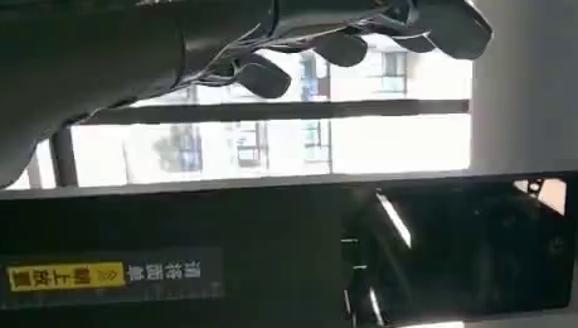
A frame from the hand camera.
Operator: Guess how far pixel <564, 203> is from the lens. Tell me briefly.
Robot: From the viewpoint of this photo, pixel <564, 203> is 48.0 centimeters away.
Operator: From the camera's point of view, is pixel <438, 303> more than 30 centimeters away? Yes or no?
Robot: yes
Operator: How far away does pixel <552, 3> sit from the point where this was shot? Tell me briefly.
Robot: Looking through the camera, pixel <552, 3> is about 220.6 centimeters away.
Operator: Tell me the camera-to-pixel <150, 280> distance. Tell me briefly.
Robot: The distance between the lens and pixel <150, 280> is 48.4 centimeters.
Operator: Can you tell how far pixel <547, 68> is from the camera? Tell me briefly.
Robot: Measured from the camera, pixel <547, 68> is 224.3 centimeters away.
